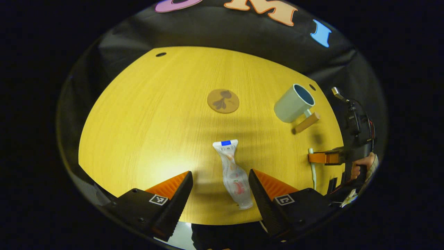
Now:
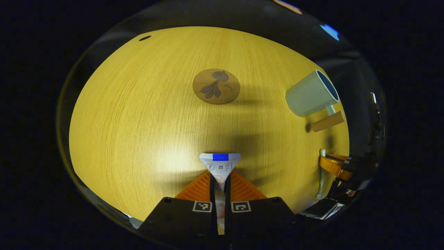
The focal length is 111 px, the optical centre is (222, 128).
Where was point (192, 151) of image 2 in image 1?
[207, 142]
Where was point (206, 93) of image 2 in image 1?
[217, 106]
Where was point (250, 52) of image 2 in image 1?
[248, 74]
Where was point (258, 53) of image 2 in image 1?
[254, 74]
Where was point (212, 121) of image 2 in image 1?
[221, 124]
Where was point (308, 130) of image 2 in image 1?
[294, 133]
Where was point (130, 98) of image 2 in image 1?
[159, 105]
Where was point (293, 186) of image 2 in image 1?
[285, 176]
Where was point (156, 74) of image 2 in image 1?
[179, 90]
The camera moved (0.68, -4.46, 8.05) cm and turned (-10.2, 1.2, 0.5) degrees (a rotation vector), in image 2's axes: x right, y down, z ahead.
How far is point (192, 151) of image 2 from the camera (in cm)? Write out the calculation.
In image 1: (207, 142)
Lens distortion: small
Without the rotation = (207, 142) rotated by (10.2, -1.2, -0.5) degrees = (205, 122)
Shift in y = 122 - 151 = -29 px
Pixels from centre = 122 - 128 = -6 px
Depth = (focal length * move down - pixels from centre * move ahead) / shift = (111 * (-4.46) - (-6) * 8.05) / (-29) = (-495.06 - (-48.3)) / (-29) = -446.76 / (-29) = 15.4 cm
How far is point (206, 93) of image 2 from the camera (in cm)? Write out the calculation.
In image 1: (217, 106)
Lens distortion: too large to triangulate
Depth: about 17.6 cm
